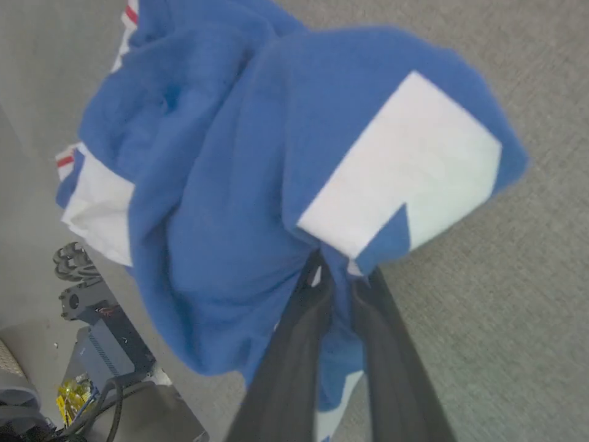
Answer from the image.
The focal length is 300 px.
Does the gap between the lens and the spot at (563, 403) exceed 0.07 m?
yes
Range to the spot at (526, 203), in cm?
about 10.7 cm
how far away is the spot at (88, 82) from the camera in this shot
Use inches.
about 9.0 in
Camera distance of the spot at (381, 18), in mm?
about 137 mm
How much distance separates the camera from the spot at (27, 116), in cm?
about 28.0 cm
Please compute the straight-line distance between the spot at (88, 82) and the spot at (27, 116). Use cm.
about 9.7 cm
